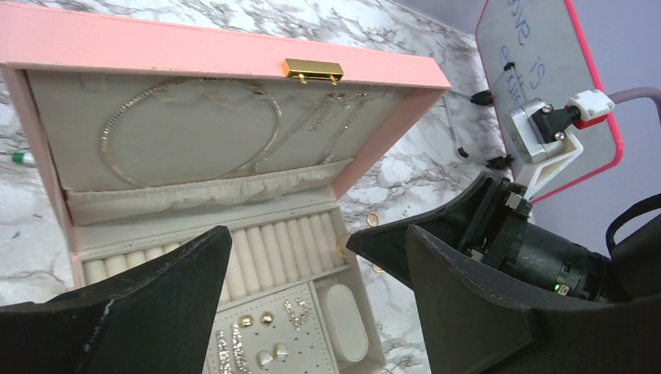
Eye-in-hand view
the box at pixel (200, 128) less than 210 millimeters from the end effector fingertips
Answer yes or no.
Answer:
yes
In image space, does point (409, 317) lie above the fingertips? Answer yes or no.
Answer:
no
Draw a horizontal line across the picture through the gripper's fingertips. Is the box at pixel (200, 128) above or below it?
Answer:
above
